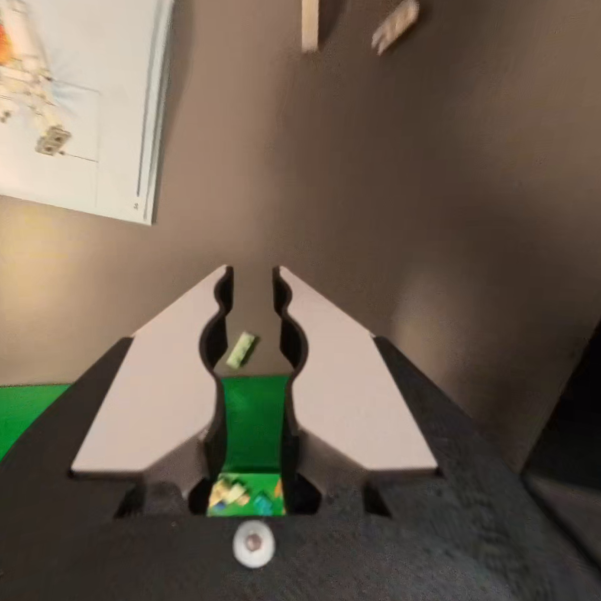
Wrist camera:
What's the depth to pixel x=224, y=224?
20.7 centimeters
What's the depth to pixel x=278, y=42?
18.7 centimeters
What's the depth to pixel x=50, y=482?
5.5 centimeters
What's the depth to pixel x=283, y=275?
12.8 centimeters
What's the depth to pixel x=372, y=455?
6.8 centimeters
What's the depth to pixel x=535, y=547?
5.8 centimeters
Please estimate how far pixel x=278, y=42 lies from pixel x=50, y=482.
21.6 centimeters
